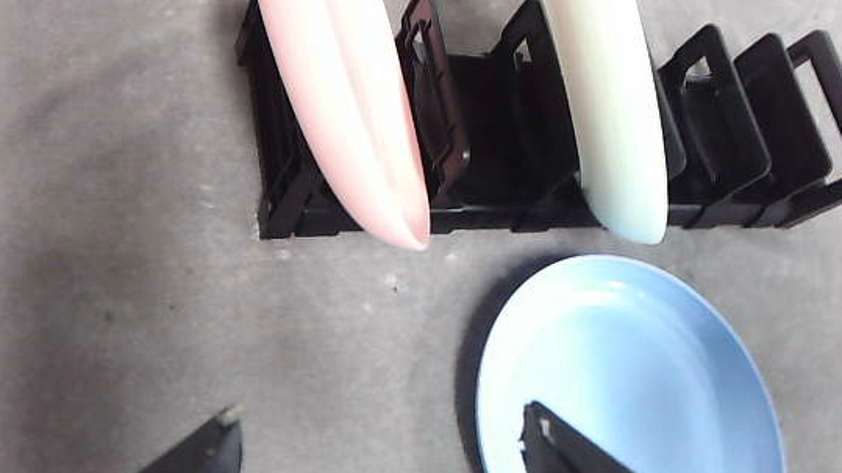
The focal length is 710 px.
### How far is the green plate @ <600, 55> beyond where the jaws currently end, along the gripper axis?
The green plate @ <600, 55> lies ahead of the gripper tips, along the gripper axis, by 19.8cm.

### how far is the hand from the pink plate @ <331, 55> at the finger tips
The pink plate @ <331, 55> is located 15.4cm from the end effector's fingertips.

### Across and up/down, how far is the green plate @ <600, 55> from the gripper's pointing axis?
The sideways and vertical offset from the gripper's axis to the green plate @ <600, 55> is 8.8cm to the right and 4.6cm up.

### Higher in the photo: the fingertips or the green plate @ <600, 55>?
In the photo, the green plate @ <600, 55> appears higher than the fingertips.

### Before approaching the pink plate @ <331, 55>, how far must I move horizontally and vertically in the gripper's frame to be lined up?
Aligning the claw with the pink plate @ <331, 55> in the tool frame takes 1.9cm to the left and 5.1cm up.

